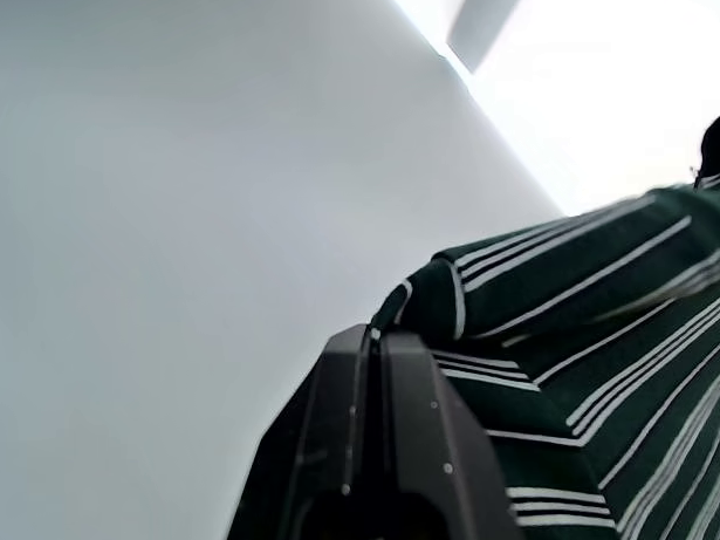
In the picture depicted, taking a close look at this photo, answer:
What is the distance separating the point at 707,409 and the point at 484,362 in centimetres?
12.8

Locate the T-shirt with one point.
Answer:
[598, 340]

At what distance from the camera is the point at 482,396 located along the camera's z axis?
0.324 ft

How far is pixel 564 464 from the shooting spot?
0.097m

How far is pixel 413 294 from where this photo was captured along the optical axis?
9.8cm

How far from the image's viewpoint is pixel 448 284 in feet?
0.327

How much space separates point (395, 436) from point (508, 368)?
0.062 metres

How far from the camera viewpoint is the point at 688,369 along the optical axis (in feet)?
0.459

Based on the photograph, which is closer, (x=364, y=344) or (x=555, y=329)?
(x=364, y=344)

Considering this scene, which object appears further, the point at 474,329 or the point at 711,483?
the point at 711,483

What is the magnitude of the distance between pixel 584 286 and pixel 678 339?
2.57 inches

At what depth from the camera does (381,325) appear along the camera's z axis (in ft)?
0.299

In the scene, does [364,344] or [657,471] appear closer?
[364,344]

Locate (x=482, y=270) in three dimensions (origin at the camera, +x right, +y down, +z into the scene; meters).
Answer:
(0.037, 0.000, 0.105)

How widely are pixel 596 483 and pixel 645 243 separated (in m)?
0.086

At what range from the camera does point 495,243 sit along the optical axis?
111 millimetres

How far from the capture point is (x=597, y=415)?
0.113 m

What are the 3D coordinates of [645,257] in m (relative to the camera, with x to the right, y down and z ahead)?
(0.103, -0.005, 0.126)
